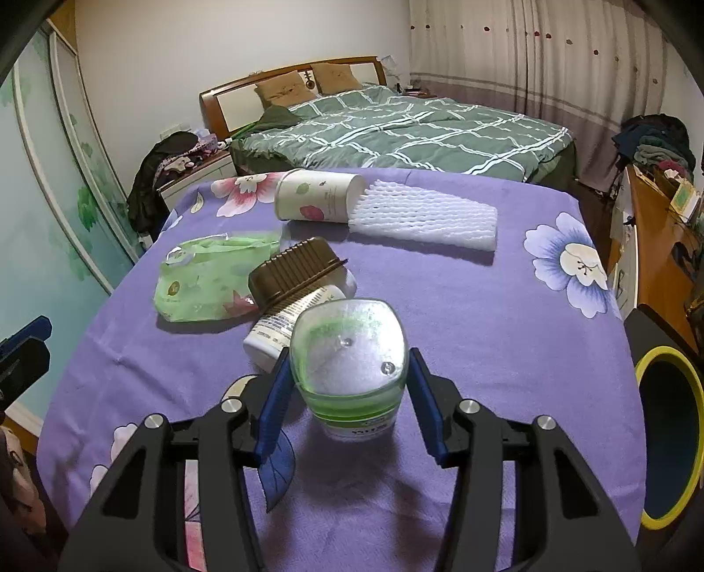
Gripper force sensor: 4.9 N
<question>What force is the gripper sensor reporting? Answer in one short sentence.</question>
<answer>The gripper force sensor reads 4.9 N.</answer>
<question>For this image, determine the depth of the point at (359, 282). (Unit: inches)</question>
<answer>The depth is 9.1 in.</answer>
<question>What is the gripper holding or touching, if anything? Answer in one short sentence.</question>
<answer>It is holding a green and clear plastic container between its two jaws.</answer>
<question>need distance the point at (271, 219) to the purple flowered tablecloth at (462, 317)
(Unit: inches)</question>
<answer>Looks like 10.1 in.</answer>
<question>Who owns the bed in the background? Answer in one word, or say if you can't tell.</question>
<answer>Unknown</answer>
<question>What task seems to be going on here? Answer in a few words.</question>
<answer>Picking up or moving a container</answer>
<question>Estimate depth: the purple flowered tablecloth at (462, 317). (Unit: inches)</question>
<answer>Looks like 7.6 in.</answer>
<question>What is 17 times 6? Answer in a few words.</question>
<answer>It is 102</answer>
